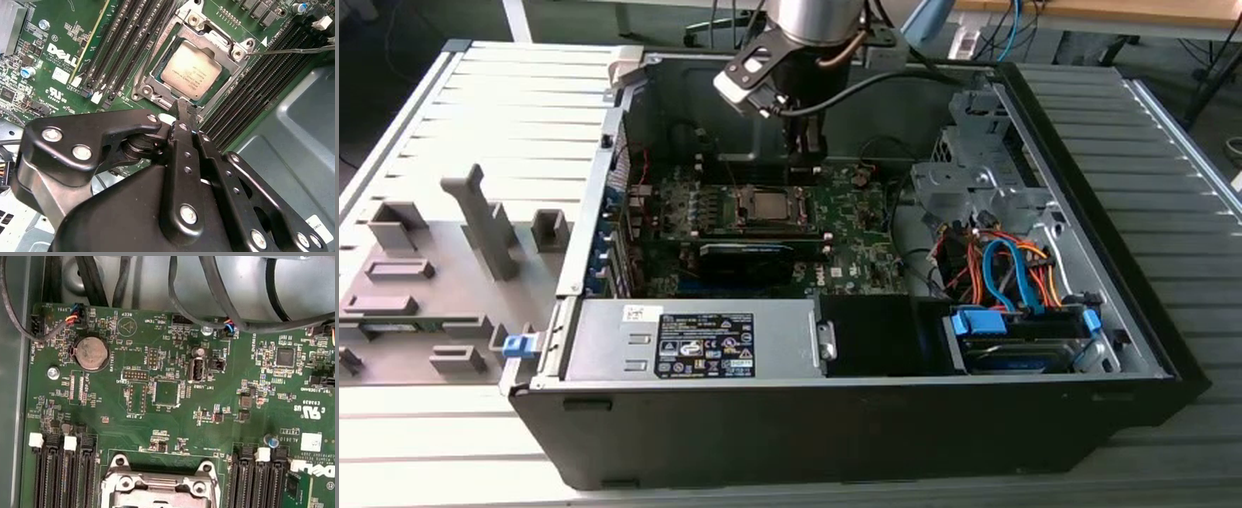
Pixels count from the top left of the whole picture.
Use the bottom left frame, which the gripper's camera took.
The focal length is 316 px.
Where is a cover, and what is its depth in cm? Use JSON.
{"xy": [158, 485], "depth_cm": 19.8}
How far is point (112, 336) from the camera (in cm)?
20.0
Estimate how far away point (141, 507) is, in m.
0.196
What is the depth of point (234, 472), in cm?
19.8
